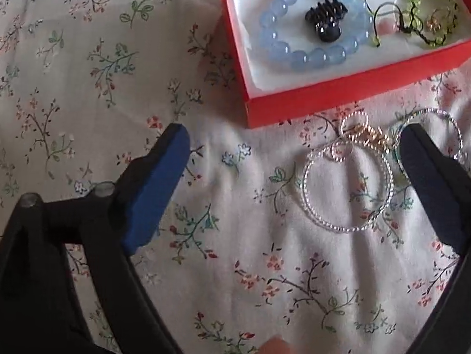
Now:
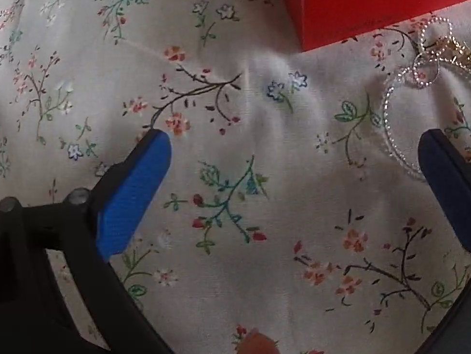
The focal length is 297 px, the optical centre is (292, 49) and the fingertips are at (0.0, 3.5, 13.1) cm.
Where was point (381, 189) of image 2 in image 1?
[296, 232]
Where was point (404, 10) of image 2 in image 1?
[330, 105]
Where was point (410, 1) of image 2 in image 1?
[337, 98]
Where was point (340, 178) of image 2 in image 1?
[268, 222]
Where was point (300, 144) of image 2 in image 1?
[242, 195]
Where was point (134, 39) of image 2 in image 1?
[122, 105]
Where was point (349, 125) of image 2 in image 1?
[278, 185]
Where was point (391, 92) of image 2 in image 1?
[312, 163]
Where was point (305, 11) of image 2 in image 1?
[249, 115]
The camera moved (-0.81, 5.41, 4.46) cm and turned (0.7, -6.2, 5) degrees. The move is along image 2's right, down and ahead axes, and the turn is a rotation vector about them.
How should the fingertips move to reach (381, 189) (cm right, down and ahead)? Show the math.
Same point in image 1: (296, 232)
Lens distortion: too large to triangulate
Estimated depth ≈ 11.0 cm
Right of the camera ≈ 3.7 cm
Down from the camera ≈ 5.9 cm
From the fingertips = (right, down, depth) - fingertips = (3.7, 5.9, 11.0) - (0.0, 3.5, 13.1) = (3.7, 2.4, -2.1) cm
Between the fingers? maybe
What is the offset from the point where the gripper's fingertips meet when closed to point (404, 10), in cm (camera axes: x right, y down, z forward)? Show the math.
Same point in image 1: (330, 105)
Lens distortion: small
Without the rotation = (330, 105) rotated by (-0.7, 6.2, -5) degrees = (368, 105)
Parallax in y = 105 - 10 = 95 px
Pixels from centre = 105 - 49 = 56 px
Depth = (focal length · move down - pixels from centre · move ahead) / parallax = (297 · 5.41 - 56 · 4.46) / 95 = (1606.77 - 249.76) / 95 = 1357.01 / 95 = 14.3 cm
Right of the camera ≈ 5.7 cm
Down from the camera ≈ -2.0 cm
From the fingertips = (right, down, depth) - fingertips = (5.7, -2.0, 14.3) - (0.0, 3.5, 13.1) = (5.7, -5.5, 1.2) cm
Between the fingers? no
